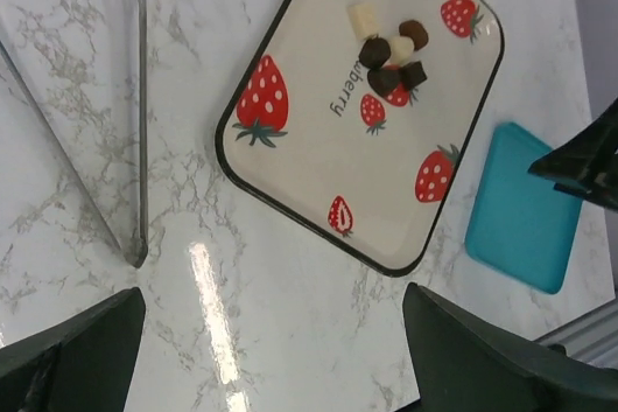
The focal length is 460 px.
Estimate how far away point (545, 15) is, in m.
0.615
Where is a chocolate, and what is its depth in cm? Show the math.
Location: (377, 50)
Endpoints: (368, 68), (382, 39)
Span in pixels = sqrt((382 - 368)**2 + (68 - 39)**2) = 32 px
True span ~ 3.3 cm
Distance = focal length * true span / span in pixels = 460 * 3.3 / 32 = 47.4 cm
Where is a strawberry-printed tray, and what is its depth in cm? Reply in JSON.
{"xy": [356, 162], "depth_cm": 48.4}
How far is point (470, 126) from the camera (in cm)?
54.1
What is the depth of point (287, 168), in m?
0.449
